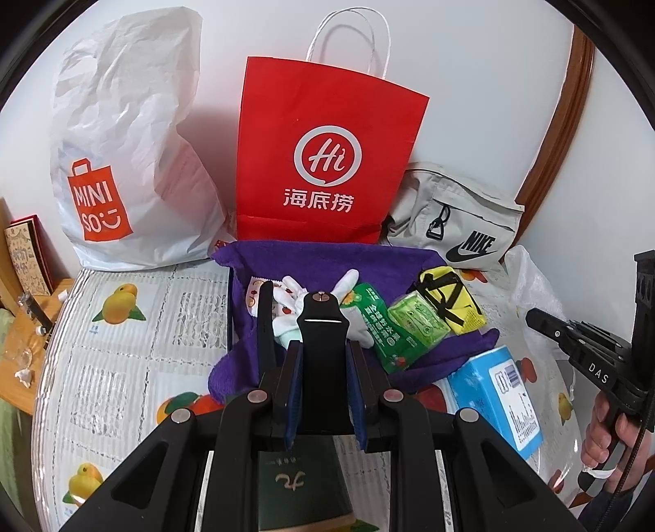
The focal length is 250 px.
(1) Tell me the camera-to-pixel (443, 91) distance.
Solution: The depth is 0.323 metres.
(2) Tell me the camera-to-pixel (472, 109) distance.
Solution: Pixel (472, 109) sits about 0.350 metres away.
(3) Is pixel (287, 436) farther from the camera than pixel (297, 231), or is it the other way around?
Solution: My answer is pixel (297, 231).
